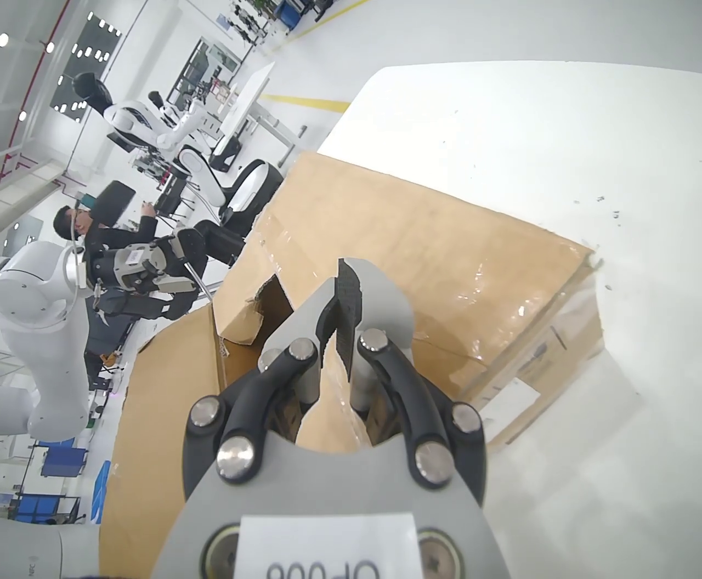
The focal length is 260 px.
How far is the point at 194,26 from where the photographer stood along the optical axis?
5426 millimetres

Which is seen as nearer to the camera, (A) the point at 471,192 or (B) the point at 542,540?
(B) the point at 542,540

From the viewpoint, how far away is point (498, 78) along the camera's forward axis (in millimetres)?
337

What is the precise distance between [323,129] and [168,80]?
6077mm

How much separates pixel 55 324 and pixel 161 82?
308.58 inches

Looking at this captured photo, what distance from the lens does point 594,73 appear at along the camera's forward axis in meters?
0.242

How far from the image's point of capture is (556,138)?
0.255m

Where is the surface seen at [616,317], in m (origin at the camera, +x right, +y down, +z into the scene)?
(0.201, 0.031, 0.178)

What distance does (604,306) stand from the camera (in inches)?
7.35

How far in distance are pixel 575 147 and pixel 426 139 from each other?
210 mm

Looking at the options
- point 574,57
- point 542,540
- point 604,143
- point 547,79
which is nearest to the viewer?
point 542,540

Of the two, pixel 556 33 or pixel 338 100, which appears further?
pixel 338 100

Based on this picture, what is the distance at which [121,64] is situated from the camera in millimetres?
5167

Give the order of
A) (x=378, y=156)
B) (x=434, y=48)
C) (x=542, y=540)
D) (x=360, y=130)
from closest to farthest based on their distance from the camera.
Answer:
(x=542, y=540) < (x=378, y=156) < (x=360, y=130) < (x=434, y=48)

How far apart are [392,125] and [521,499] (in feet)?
1.779

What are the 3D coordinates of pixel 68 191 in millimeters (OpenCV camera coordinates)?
(-6506, -1993, 5739)

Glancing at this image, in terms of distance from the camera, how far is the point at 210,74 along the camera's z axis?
19.050 ft

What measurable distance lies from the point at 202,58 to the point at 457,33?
6.696 meters

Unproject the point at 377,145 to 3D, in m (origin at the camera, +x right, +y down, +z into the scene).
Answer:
(0.063, -0.249, 0.496)

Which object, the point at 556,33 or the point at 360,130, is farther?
the point at 556,33

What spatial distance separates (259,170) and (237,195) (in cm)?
27.6

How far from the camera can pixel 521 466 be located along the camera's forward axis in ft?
0.612

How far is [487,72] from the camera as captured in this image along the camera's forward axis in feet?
1.164
